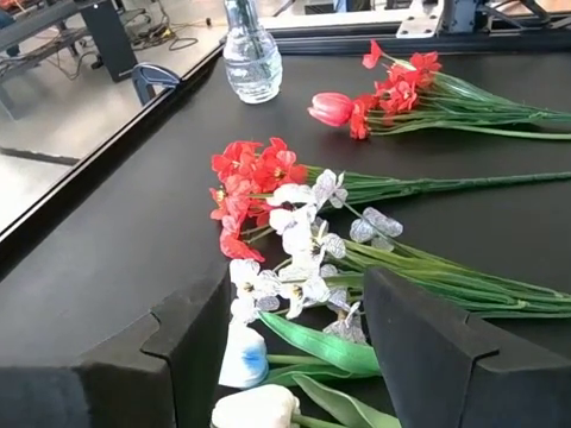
Seen from the camera, does reaching the red flower at x=331, y=107 from its left put the hand between the red bloom at x=233, y=162 and the red flower at x=331, y=107? Yes.
If this photo were mirrored horizontally, which would appear on the right, the red bloom at x=233, y=162 or the red flower at x=331, y=107? The red bloom.
Sorting objects by depth in ascending order, with depth measured from the camera, which comes first, the white bloom at x=262, y=408 or the red bloom at x=233, y=162? The white bloom.
If you swept your eyes down from the top edge of the picture, which of the white bloom at x=262, y=408 or the red bloom at x=233, y=162 would you come to first? The red bloom.
